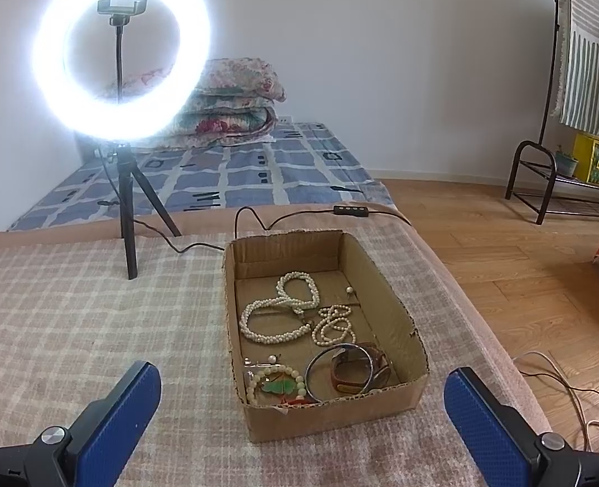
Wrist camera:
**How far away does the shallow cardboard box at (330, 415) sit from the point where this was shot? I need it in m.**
0.253 m.

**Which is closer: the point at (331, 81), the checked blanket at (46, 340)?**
The checked blanket at (46, 340).

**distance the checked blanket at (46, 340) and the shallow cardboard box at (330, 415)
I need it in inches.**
14.7 in.

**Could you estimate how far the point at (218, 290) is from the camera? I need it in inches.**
18.1 in.

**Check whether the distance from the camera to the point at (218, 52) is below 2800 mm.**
Yep.

